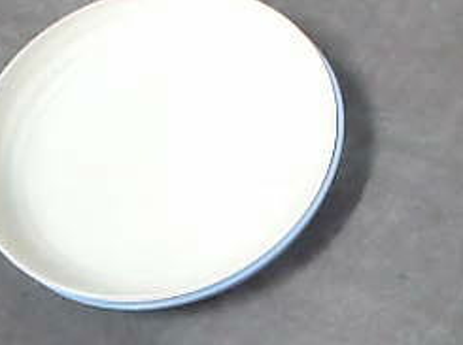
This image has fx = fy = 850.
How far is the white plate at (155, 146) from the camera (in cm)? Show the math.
Physical size ≈ 19.7 cm
Edges: (29, 272), (284, 17)
Apparent size = √((284 - 29)² + (272 - 17)²) = 361 px
Depth = focal length · physical size / apparent size = 850 · 19.7 / 361 = 46.4 cm
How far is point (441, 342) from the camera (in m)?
0.394
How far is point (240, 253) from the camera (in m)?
0.431
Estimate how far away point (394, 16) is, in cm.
49.9
